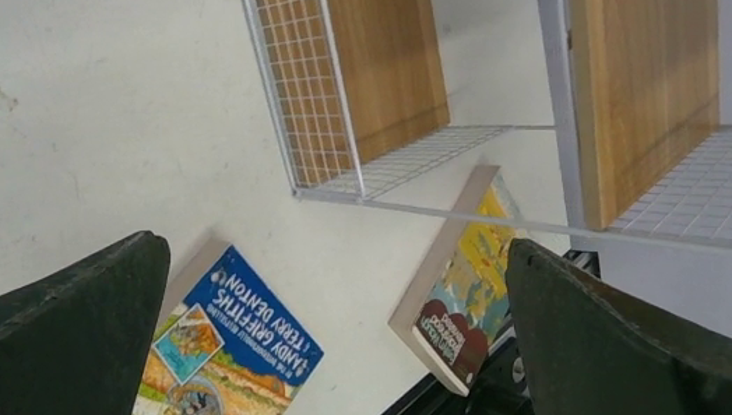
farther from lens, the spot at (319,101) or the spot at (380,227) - The spot at (380,227).
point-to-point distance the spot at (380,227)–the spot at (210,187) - 0.175 metres.
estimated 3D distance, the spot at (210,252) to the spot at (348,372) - 0.179 metres.
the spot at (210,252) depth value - 0.422 metres.
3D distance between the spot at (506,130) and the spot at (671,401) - 0.583 metres.
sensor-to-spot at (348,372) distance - 0.527 metres.
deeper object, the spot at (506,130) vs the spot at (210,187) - The spot at (506,130).
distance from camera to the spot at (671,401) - 0.073 metres.
